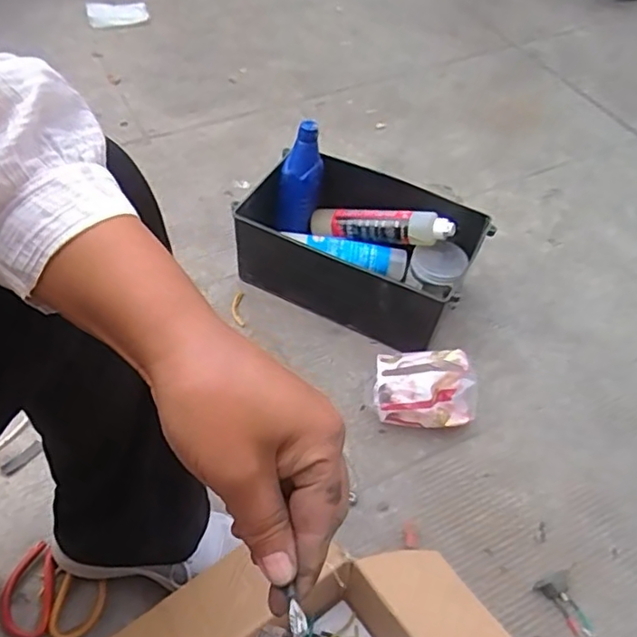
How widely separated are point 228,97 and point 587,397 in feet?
3.043

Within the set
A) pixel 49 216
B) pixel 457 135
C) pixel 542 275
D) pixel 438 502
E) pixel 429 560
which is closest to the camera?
pixel 49 216

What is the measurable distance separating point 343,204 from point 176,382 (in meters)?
0.767

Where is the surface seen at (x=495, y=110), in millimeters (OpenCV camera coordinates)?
(371, -438, 1302)

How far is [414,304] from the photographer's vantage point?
798 mm

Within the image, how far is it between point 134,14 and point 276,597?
1.519 metres

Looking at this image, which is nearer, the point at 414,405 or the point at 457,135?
the point at 414,405

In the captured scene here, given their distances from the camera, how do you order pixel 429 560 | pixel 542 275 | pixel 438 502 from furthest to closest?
pixel 542 275 > pixel 438 502 > pixel 429 560

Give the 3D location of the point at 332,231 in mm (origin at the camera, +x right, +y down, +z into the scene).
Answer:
(20, -139, 965)

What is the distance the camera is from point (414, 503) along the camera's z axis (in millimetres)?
735

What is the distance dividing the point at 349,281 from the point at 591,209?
23.67 inches

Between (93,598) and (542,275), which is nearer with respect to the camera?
(93,598)

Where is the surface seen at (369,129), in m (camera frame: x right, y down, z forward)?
(0.099, -0.374, 1.209)

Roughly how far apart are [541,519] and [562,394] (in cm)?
20.6

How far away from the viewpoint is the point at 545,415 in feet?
2.755

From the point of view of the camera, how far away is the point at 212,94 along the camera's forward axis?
1315 millimetres

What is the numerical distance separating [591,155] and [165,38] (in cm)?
100.2

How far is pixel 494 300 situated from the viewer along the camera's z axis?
0.968 metres

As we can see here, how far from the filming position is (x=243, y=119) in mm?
1239

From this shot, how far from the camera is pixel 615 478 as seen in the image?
784mm

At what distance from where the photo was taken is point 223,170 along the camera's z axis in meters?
1.123

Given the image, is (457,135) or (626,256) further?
(457,135)

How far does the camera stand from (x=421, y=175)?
3.825 ft
